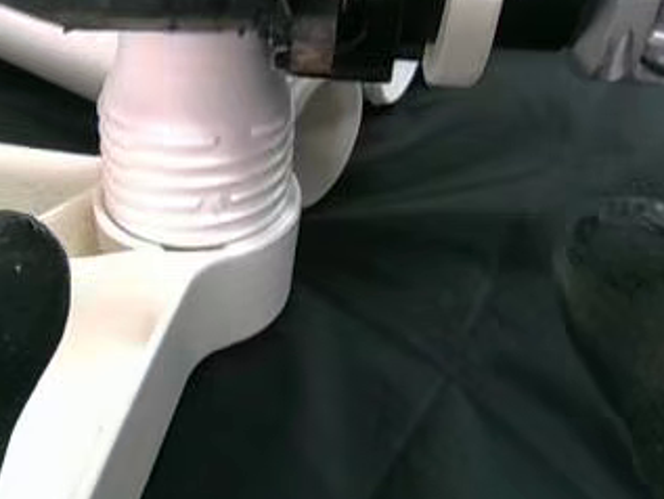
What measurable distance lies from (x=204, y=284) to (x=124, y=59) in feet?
0.172

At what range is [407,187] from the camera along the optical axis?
259 mm

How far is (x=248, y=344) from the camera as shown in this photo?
0.683 ft

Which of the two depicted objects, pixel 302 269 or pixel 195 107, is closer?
pixel 195 107

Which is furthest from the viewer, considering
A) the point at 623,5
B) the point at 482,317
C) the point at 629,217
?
the point at 482,317

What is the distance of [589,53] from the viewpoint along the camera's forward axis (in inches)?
6.88

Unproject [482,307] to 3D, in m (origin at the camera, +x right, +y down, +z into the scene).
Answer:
(0.037, 0.014, 0.220)

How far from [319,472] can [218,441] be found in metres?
0.023

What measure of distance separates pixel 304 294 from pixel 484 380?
0.050 m

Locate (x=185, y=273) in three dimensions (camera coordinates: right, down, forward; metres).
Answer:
(-0.032, 0.005, 0.185)

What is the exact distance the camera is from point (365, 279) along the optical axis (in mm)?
227

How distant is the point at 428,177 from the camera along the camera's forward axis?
26.2cm

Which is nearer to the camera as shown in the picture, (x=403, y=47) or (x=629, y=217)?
(x=629, y=217)

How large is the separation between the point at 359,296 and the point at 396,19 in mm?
83

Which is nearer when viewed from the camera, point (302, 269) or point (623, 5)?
point (623, 5)

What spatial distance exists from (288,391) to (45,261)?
113mm

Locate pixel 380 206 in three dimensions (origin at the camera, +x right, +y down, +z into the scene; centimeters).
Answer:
(1.4, -1.3, 25.1)

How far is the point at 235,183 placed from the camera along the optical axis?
0.188 metres

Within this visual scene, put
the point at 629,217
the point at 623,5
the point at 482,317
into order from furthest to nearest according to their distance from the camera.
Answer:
the point at 482,317
the point at 623,5
the point at 629,217

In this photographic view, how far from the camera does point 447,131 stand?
0.282 m

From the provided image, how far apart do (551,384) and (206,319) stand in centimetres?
7.9

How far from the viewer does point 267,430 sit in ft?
0.622

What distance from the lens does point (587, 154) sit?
0.897 feet
